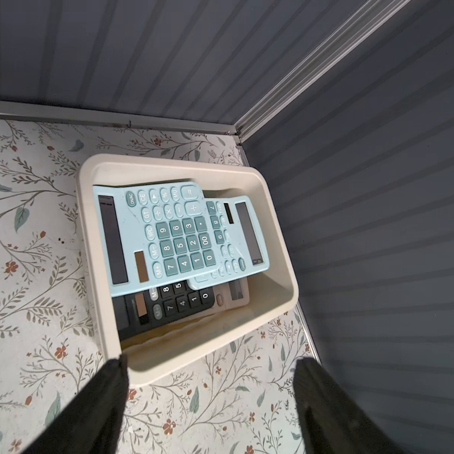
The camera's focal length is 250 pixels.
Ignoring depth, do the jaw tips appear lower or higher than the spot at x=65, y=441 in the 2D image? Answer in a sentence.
In the 2D image, the jaw tips appear higher than the spot at x=65, y=441.

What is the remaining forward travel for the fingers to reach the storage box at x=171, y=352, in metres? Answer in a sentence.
Measured along the approach axis, the fingertips are short of the storage box at x=171, y=352 by 0.114m.

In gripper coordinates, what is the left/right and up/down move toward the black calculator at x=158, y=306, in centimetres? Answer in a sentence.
The in-plane displacement from the gripper axis to the black calculator at x=158, y=306 amounts to 5.8cm left and 12.9cm down.

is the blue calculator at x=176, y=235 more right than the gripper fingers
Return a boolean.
False

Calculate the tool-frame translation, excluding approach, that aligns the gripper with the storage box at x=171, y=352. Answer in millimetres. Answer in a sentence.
The sideways and vertical offset from the gripper's axis to the storage box at x=171, y=352 is 36mm left and 135mm down.

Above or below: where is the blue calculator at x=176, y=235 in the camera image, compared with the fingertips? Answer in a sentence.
In the camera image, the blue calculator at x=176, y=235 is above the fingertips.

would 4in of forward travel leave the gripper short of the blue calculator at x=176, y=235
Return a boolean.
True

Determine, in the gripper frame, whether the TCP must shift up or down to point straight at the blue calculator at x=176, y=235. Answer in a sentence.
In gripper coordinates, pointing straight at the blue calculator at x=176, y=235 requires the gripper to move down.

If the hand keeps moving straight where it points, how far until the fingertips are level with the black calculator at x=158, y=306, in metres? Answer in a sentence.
The approach depth from the fingertips to the black calculator at x=158, y=306 is about 0.169m.

